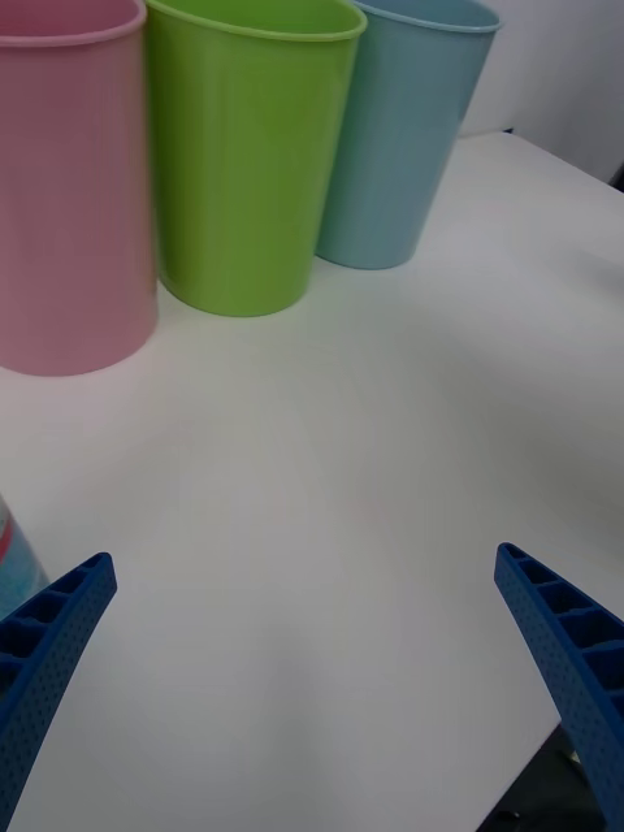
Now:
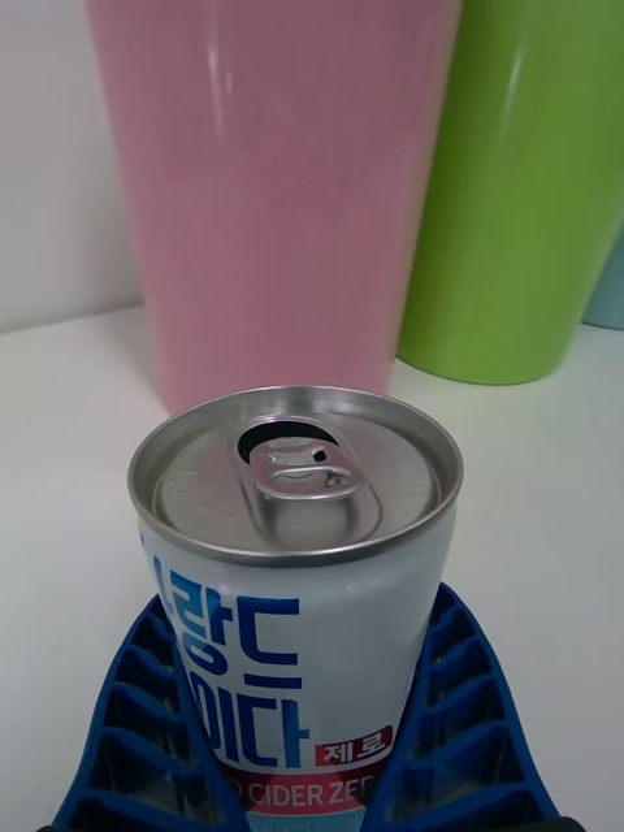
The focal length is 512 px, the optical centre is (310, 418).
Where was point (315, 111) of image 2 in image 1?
[22, 143]
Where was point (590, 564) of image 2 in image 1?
[260, 443]
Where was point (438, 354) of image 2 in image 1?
[199, 291]
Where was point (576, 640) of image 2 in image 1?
[232, 486]
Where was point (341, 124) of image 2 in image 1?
[45, 151]
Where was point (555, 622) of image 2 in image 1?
[223, 477]
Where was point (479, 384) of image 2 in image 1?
[232, 314]
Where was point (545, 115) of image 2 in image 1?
[234, 124]
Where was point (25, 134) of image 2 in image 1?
out of view
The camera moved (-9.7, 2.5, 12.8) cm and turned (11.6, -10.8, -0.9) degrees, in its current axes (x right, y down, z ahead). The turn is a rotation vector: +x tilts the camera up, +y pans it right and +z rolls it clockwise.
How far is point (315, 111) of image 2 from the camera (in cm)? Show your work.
Match in image 1: (22, 143)
Lens distortion: small
Corrected for the turn = (22, 143) rotated by (-11.6, 10.8, 0.9) degrees = (158, 277)
Shift in y = 277 - 111 = 166 px
Pixels from centre = 277 - 418 = -141 px
Depth = (focal length * move down - pixels from centre * move ahead) / shift = (512 * 2.5 - (-141) * 12.8) / 166 = (1280 - (-1804.8)) / 166 = 3084.8 / 166 = 18.6 cm
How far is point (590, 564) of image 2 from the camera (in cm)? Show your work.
Match in image 1: (260, 443)
Lens distortion: small
Corrected for the turn = (260, 443) rotated by (-11.6, 10.8, 0.9) degrees = (356, 550)
Shift in x = 356 - 590 = -234 px
Pixels from centre = 356 - 310 = 46 px
Depth = (focal length * move right - pixels from centre * move ahead) / shift = (512 * (-9.7) - 46 * 12.8) / (-234) = (-4966.4 - 588.8) / (-234) = -5555.2 / (-234) = 23.7 cm
